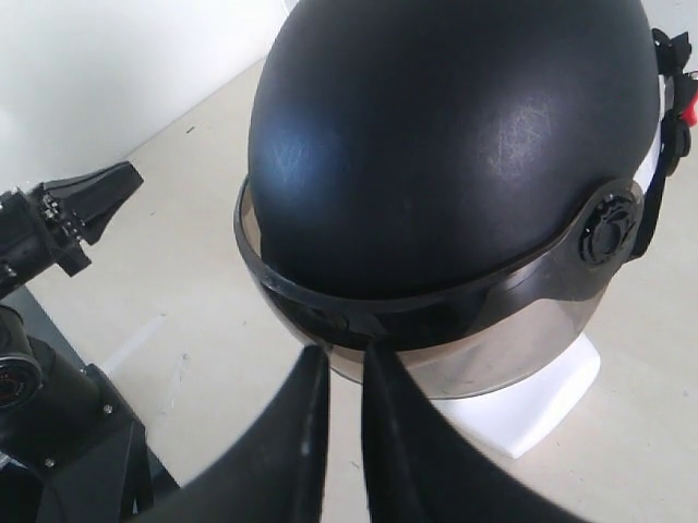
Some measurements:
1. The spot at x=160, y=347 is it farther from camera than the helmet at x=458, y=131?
yes
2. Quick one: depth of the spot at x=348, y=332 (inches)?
around 10.0 in
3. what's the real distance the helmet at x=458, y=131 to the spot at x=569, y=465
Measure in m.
around 0.361 m
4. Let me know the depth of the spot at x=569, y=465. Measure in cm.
around 45.5 cm
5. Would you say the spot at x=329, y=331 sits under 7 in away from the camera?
no
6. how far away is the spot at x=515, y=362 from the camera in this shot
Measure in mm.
around 266 mm
